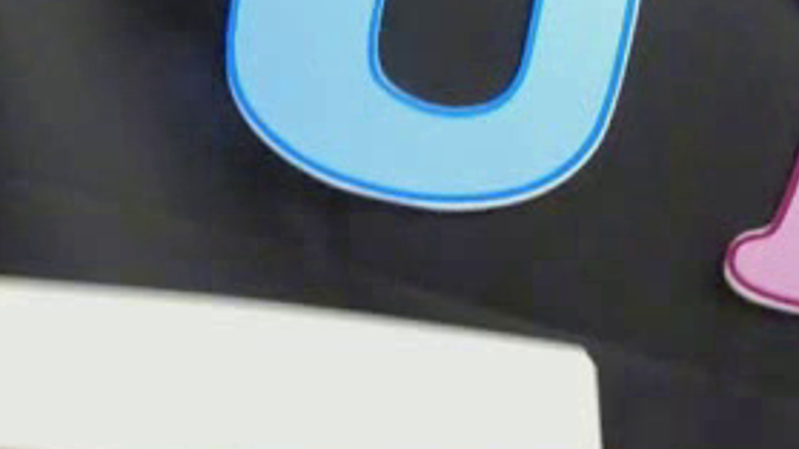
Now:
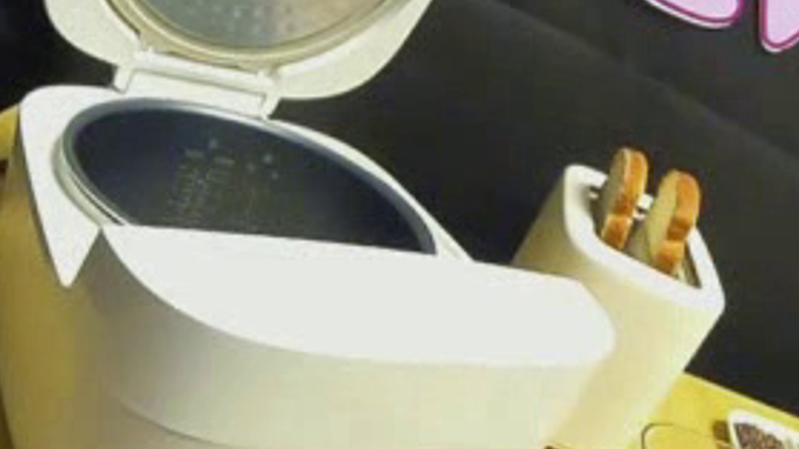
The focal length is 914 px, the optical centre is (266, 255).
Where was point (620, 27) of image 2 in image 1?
[720, 336]
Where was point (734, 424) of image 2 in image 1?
out of view
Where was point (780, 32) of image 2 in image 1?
out of view
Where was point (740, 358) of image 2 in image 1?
out of view
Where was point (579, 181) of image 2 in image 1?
out of view
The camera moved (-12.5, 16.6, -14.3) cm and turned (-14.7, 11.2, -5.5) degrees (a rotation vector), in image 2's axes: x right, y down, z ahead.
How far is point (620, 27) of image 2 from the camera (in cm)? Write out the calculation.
Match in image 1: (720, 336)
Lens distortion: too large to triangulate
Depth ≈ 76.3 cm
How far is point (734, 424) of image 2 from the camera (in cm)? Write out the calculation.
Match in image 1: out of view, so can't triangulate
Depth ≈ 70.9 cm
